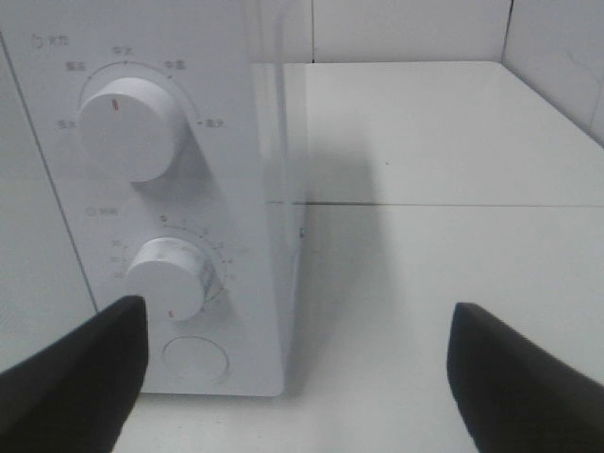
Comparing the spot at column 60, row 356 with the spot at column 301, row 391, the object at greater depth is the spot at column 301, row 391.
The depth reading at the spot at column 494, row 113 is 67.1 cm.
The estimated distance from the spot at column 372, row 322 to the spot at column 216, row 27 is 23.3 cm.
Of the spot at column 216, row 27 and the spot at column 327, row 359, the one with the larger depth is the spot at column 327, row 359.
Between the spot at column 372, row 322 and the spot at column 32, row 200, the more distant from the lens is the spot at column 372, row 322.
